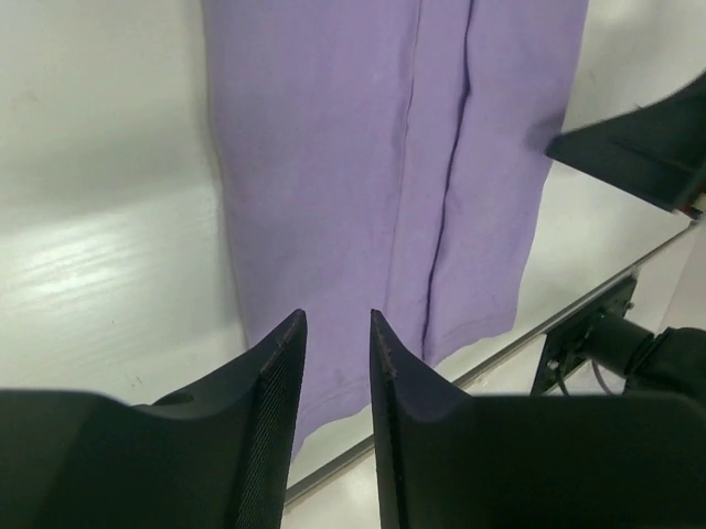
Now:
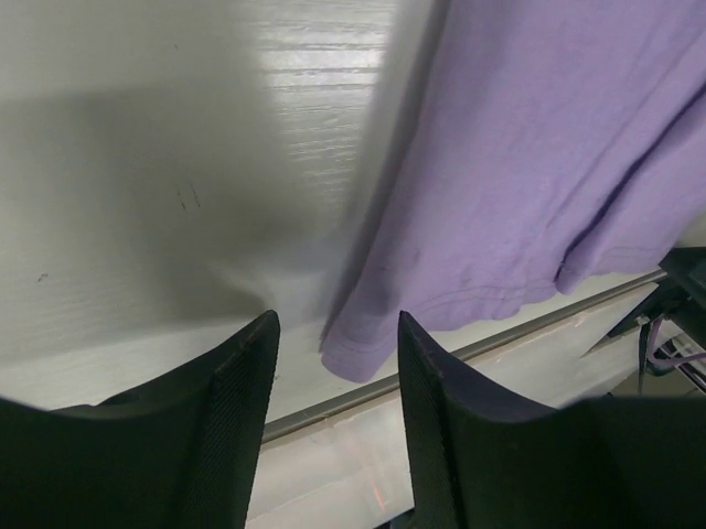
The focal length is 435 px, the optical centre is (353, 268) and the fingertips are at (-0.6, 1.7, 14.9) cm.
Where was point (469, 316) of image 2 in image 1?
[358, 402]
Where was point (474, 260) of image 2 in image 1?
[339, 364]
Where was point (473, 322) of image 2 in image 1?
[365, 406]
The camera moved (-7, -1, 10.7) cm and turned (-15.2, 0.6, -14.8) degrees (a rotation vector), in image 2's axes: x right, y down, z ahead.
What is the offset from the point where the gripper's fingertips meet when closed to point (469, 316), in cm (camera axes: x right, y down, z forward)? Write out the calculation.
Match in image 1: (358, 402)
Lens distortion: small
Corrected for the turn = (358, 402) rotated by (15.2, -0.6, 14.8) degrees = (335, 280)
Parallax in x = 335 - 469 = -134 px
Pixels from centre = 335 - 353 = -18 px
Depth = (focal length * move right - pixels from centre * move ahead) / parallax = (435 * (-7) - (-18) * 10.7) / (-134) = (-3045 - (-192.6)) / (-134) = -2852.4 / (-134) = 21.3 cm
Right of the camera = (x - centre x) * depth / focal length = (469 - 353) * 21.3 / 435 = 5.7 cm
Down from the camera = (y - centre y) * depth / focal length = (316 - 268) * 21.3 / 435 = 2.4 cm
From the fingertips = (right, down, depth) - fingertips = (5.7, 2.4, 21.3) - (-0.6, 1.7, 14.9) = (6.3, 0.7, 6.4) cm
Between the fingers? no
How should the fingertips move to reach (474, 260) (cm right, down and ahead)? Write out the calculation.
Match in image 1: (339, 364)
Lens distortion: small
Corrected for the turn = (339, 364) rotated by (15.2, -0.6, 14.8) degrees = (326, 241)
Parallax in x = 326 - 474 = -148 px
Pixels from centre = 326 - 353 = -27 px
Depth = (focal length * move right - pixels from centre * move ahead) / parallax = (435 * (-7) - (-27) * 10.7) / (-148) = (-3045 - (-288.9)) / (-148) = -2756.1 / (-148) = 18.6 cm
Right of the camera = (x - centre x) * depth / focal length = (474 - 353) * 18.6 / 435 = 5.2 cm
Down from the camera = (y - centre y) * depth / focal length = (260 - 268) * 18.6 / 435 = -0.3 cm
From the fingertips = (right, down, depth) - fingertips = (5.2, -0.3, 18.6) - (-0.6, 1.7, 14.9) = (5.8, -2.0, 3.7) cm
Between the fingers? no
